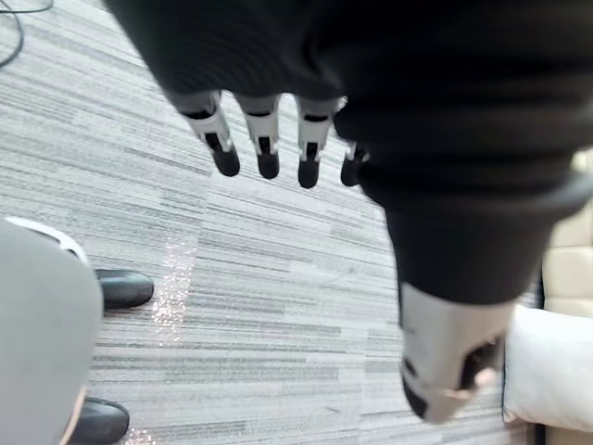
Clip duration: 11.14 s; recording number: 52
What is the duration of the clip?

The clip's duration is 11.14 s.

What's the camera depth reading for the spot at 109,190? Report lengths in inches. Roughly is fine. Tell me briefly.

The spot at 109,190 has a depth from the camera of 21 in.

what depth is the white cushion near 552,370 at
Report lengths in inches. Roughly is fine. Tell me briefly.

From where the picture was taken, the white cushion near 552,370 is about 33 in away.

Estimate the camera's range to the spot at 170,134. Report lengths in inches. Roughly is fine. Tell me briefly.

Along the camera's viewing axis, the spot at 170,134 is 23 in out.

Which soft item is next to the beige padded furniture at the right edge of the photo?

A white pillow is next to the beige padded furniture.

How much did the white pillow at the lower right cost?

The photo doesn't show the pillow's price, so I can't tell.

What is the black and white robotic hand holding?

Nothing

